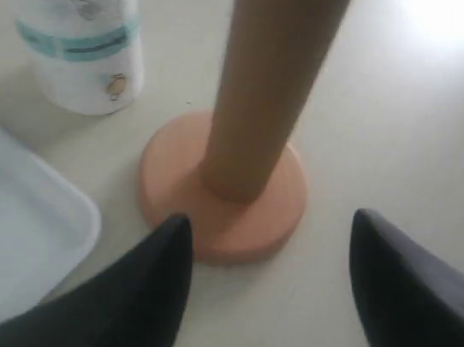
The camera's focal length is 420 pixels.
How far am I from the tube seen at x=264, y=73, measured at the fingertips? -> 10.2 cm
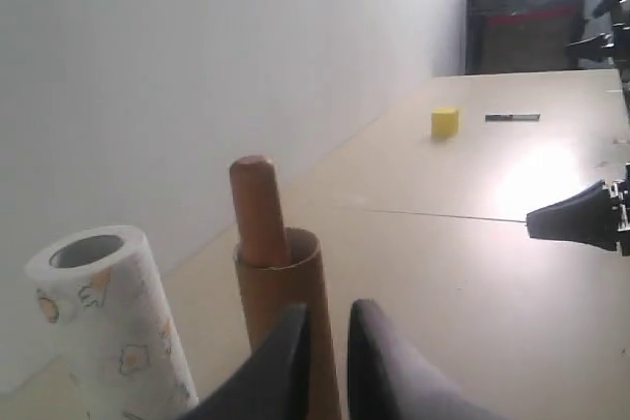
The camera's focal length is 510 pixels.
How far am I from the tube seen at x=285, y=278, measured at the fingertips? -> 15.2 cm
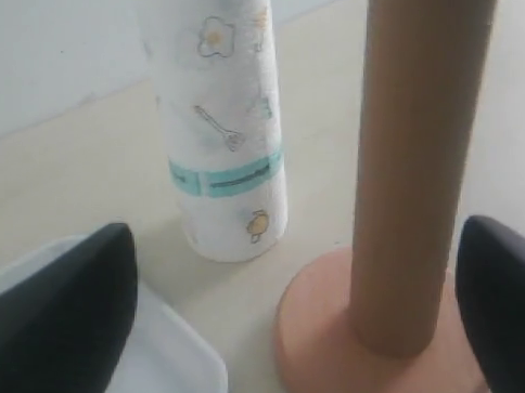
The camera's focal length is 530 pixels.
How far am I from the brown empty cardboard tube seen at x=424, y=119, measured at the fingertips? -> 11.7 cm
